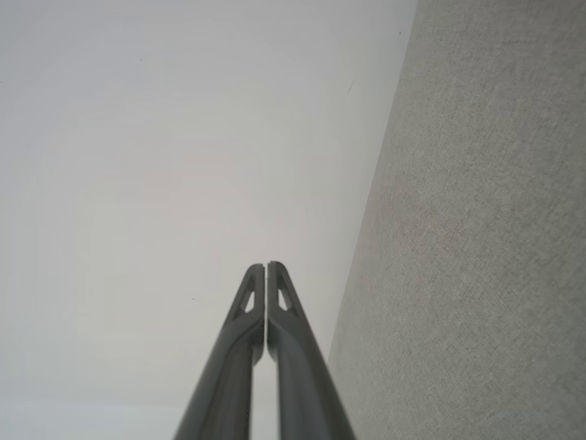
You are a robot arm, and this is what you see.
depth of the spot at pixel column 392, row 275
Roughly 30.4 centimeters.
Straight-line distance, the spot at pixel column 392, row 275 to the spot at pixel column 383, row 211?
Roughly 7.2 centimeters.
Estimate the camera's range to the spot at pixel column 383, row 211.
Roughly 33.8 centimeters.
